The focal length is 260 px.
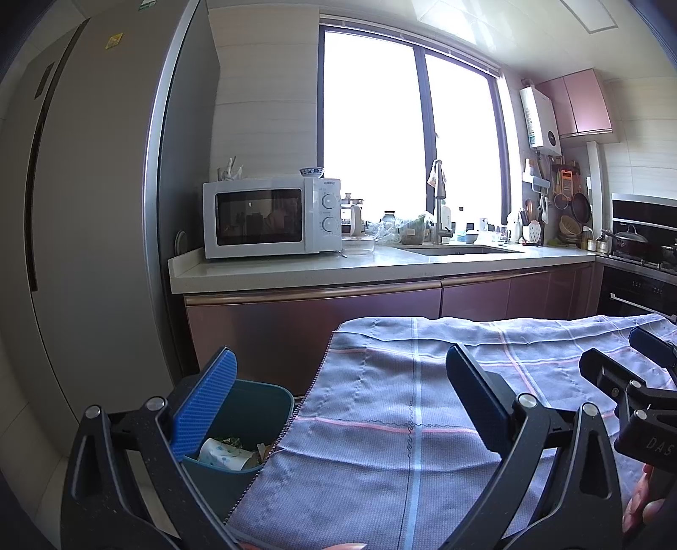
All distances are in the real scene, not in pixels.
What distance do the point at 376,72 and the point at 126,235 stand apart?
159.1 cm

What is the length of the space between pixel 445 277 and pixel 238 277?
0.599 metres

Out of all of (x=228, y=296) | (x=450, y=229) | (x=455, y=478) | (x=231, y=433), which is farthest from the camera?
(x=450, y=229)

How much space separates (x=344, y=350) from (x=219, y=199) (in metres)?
0.645

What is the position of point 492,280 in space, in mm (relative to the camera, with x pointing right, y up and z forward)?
(533, -24, 810)

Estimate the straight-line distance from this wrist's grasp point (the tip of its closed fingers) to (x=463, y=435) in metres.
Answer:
0.191

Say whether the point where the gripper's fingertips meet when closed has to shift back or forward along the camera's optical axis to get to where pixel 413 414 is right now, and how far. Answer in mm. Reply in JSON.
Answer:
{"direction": "forward", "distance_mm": 115}

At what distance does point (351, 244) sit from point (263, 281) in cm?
43.0

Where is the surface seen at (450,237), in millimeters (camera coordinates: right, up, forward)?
(600, 197, 1331)

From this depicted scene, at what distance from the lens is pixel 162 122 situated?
18.20 inches

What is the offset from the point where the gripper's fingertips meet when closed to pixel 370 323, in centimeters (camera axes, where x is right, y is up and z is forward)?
(5.6, -6.1, 36.0)

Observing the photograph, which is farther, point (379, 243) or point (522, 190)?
point (522, 190)

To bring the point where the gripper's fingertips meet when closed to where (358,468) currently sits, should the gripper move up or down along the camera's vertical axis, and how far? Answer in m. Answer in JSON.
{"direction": "down", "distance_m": 0.136}

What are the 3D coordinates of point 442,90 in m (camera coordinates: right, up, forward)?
(0.700, 1.272, 1.375)

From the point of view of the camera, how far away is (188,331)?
615 millimetres

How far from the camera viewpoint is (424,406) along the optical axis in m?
0.261

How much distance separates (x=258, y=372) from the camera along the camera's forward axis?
66.1cm

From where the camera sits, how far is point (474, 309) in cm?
80.8

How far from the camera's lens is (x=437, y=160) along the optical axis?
3.571 ft

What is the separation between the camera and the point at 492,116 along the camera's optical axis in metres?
1.518

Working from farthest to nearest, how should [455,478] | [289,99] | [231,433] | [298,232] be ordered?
1. [289,99]
2. [298,232]
3. [231,433]
4. [455,478]

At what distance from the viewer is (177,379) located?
0.551m

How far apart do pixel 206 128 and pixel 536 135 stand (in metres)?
2.198

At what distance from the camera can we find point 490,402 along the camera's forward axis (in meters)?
0.068

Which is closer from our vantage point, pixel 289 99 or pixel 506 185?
pixel 289 99

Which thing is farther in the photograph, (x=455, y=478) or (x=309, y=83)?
(x=309, y=83)

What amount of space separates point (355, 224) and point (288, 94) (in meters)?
0.759
